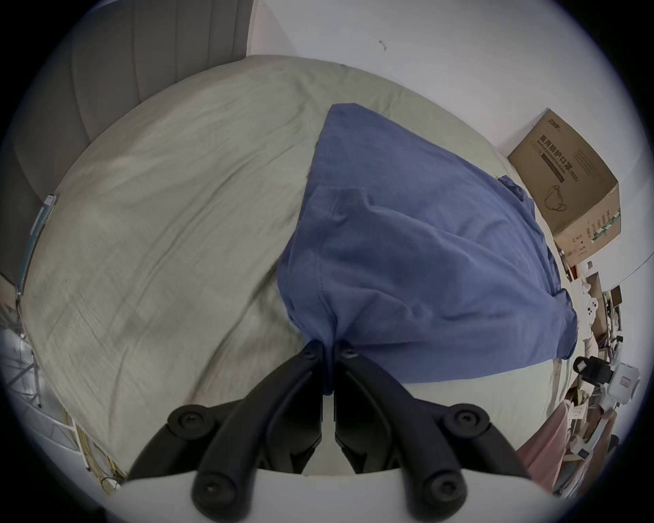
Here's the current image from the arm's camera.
1. Figure out whether the spot at pixel x=210, y=376 or the spot at pixel x=466, y=129 is nearer the camera.
the spot at pixel x=210, y=376
2. distance from camera to the spot at pixel x=394, y=388?
6.0 centimetres
3. How far are the spot at pixel x=275, y=135 and the spot at pixel x=394, y=388 from each other?
23.5 centimetres
